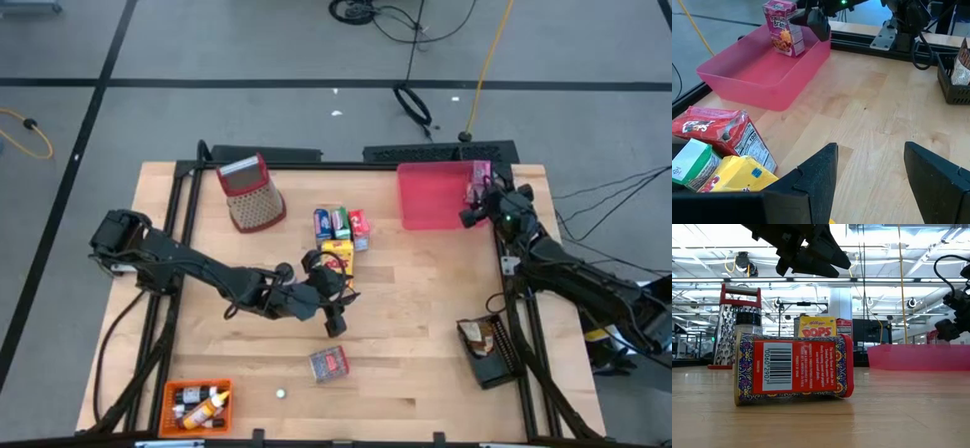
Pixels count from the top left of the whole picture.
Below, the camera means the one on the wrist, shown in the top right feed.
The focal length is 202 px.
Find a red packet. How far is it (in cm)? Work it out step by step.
Position in the image: (713, 127)
Edges: (718, 151), (732, 110)
Apparent size = √((732 - 718)² + (151 - 110)²) = 43 px
Actual size ≈ 4.4 cm
Depth = focal length · actual size / apparent size = 202 · 4.4 / 43 = 20.7 cm
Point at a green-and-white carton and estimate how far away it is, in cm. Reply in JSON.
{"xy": [688, 163], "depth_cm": 16.0}
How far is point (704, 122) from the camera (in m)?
0.197
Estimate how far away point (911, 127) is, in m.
0.342
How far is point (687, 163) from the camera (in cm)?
15.9
